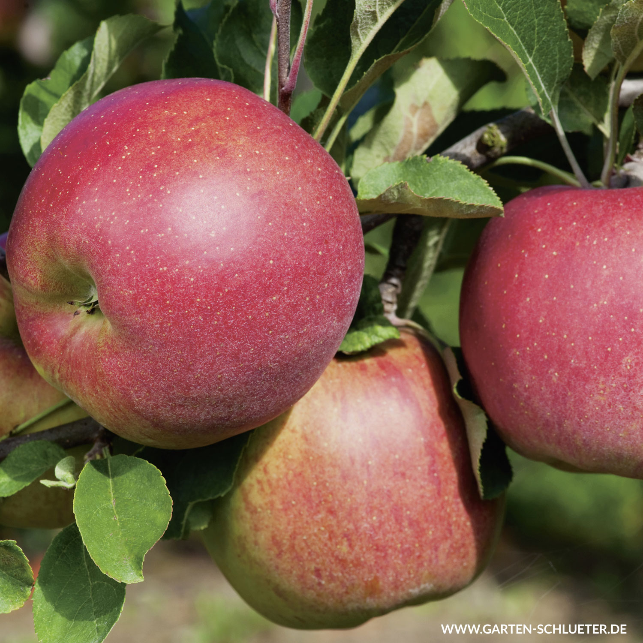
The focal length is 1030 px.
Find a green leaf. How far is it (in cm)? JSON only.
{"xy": [478, 433], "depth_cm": 25.7}
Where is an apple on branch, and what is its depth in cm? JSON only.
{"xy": [184, 261], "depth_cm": 20.5}
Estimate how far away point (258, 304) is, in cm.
20.9
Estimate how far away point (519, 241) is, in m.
0.242
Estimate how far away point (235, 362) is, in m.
0.210
